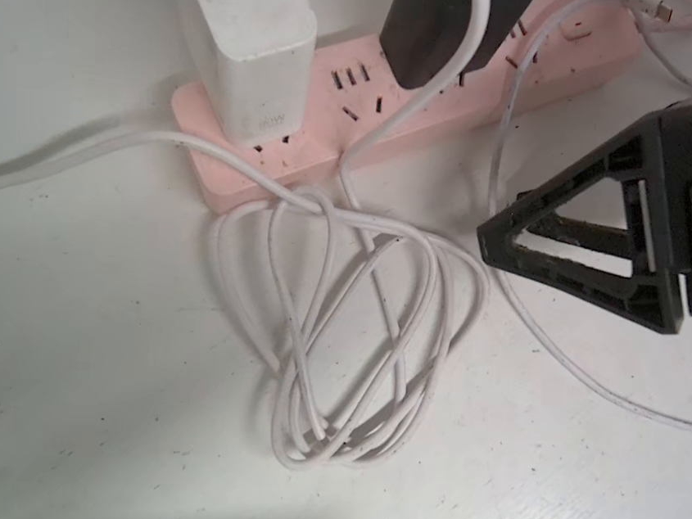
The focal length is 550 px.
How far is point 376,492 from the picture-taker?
8.84 inches

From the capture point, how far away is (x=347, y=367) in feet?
0.774

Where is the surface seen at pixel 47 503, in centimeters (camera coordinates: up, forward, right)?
(-8.3, 20.3, -10.6)

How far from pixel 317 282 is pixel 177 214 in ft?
0.206

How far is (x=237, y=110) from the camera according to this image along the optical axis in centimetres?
19.7

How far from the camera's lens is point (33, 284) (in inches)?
8.75

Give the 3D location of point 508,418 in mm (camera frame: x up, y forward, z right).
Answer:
(-70, 244, 76)

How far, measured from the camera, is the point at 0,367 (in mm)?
212

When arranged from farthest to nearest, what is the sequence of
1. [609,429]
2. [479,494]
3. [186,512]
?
[609,429], [479,494], [186,512]

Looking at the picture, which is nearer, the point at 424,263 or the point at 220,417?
the point at 220,417

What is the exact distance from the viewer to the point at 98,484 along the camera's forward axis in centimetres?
20.8

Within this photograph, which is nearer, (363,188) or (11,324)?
(11,324)

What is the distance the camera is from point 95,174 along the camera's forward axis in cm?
23.8

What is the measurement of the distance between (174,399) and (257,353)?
3.6 cm

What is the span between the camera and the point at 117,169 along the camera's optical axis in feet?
0.787

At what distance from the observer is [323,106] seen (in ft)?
0.769

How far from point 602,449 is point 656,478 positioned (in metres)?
0.033

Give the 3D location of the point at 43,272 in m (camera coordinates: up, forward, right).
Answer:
(-0.006, 0.224, -0.114)

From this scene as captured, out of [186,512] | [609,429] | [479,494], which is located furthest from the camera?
[609,429]

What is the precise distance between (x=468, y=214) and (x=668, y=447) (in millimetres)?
150

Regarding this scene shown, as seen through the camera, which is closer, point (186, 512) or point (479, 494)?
point (186, 512)

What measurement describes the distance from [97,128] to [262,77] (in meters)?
0.095

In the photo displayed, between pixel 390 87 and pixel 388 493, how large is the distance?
16.2 centimetres
